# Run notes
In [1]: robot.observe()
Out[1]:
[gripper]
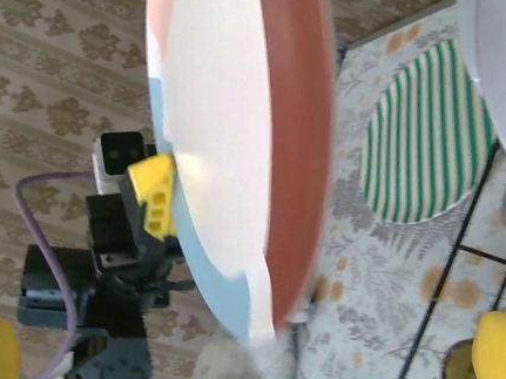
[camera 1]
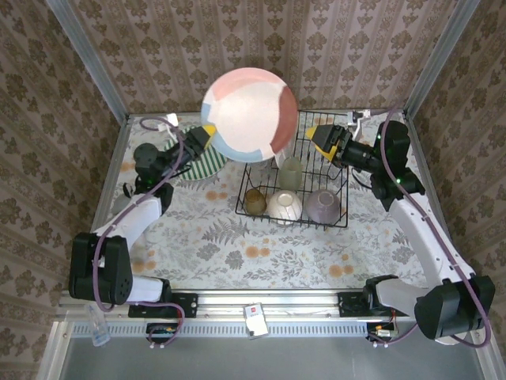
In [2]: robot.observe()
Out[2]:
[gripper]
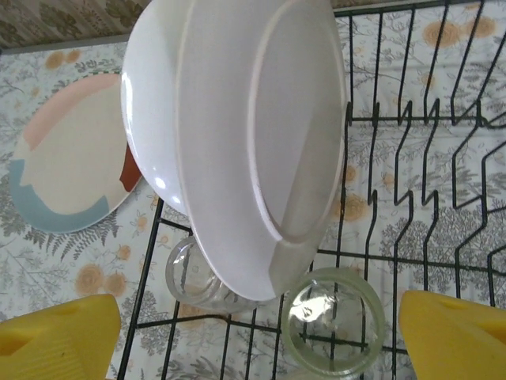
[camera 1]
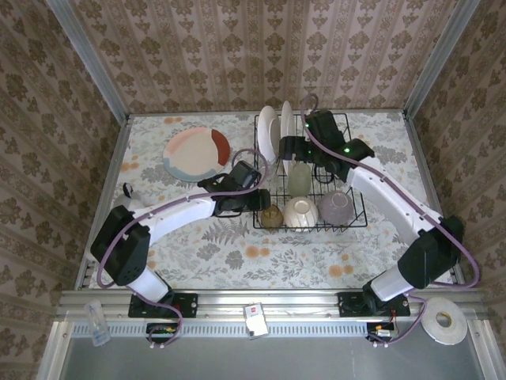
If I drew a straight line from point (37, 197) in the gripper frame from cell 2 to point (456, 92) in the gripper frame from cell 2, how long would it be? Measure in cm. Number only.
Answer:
56.5
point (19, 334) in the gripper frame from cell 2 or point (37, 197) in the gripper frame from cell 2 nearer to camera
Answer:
point (19, 334) in the gripper frame from cell 2
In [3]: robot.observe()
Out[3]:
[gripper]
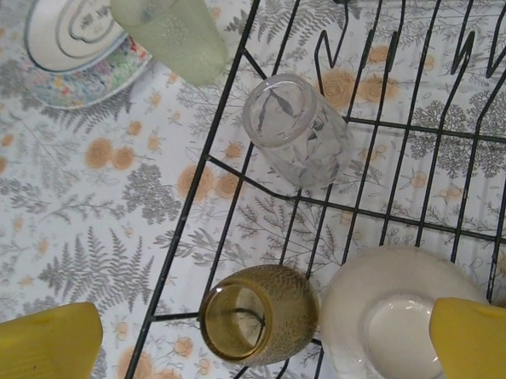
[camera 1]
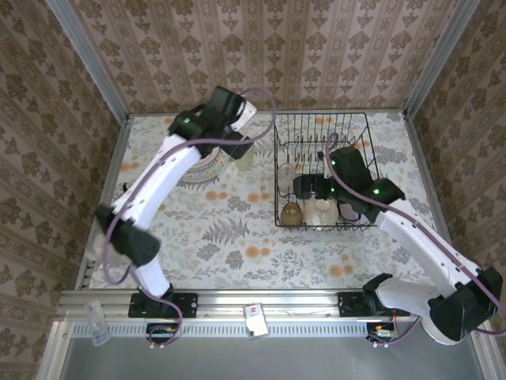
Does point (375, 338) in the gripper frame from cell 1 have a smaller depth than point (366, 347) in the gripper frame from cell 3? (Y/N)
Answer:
N
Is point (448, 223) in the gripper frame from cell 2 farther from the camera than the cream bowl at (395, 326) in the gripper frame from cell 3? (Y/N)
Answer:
Y
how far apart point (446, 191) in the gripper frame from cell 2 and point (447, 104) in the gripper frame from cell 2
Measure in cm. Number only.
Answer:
10.2
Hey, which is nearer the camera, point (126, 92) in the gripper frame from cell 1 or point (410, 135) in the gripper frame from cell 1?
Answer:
point (410, 135) in the gripper frame from cell 1
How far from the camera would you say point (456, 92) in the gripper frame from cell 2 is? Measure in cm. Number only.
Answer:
34.3
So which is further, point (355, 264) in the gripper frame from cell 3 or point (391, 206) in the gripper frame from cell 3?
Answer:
point (391, 206) in the gripper frame from cell 3
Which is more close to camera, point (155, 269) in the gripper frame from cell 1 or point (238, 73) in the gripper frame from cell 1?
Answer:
point (238, 73) in the gripper frame from cell 1
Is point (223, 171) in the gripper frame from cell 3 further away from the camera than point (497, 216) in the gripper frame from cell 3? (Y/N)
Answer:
Y
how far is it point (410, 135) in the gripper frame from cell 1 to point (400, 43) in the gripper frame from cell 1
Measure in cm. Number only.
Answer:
18.5
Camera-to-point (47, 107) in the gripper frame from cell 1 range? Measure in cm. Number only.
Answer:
74.7
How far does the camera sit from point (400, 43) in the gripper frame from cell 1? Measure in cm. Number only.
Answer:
71.6
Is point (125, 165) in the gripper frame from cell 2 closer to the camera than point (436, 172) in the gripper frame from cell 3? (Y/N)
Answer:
N
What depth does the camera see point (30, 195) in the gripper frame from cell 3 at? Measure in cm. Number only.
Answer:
43.7
